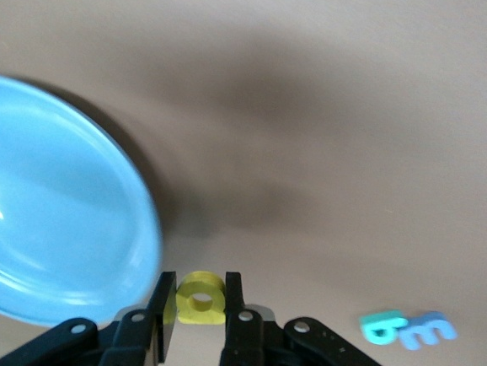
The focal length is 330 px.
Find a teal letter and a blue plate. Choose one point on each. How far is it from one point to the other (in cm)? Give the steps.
Teal letter: pixel (379, 327), depth ≈ 24.6 cm
Blue plate: pixel (55, 235), depth ≈ 24.7 cm
Difference in the image plane ≈ 25.7 cm
Depth difference = 24.7 - 24.6 = 0.1 cm
Total distance = √(difference in the image plane² + depth difference²) = √(25.7² + 0.1²) = 25.7 cm
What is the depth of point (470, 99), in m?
0.177
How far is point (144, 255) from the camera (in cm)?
22.9
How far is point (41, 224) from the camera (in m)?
0.245
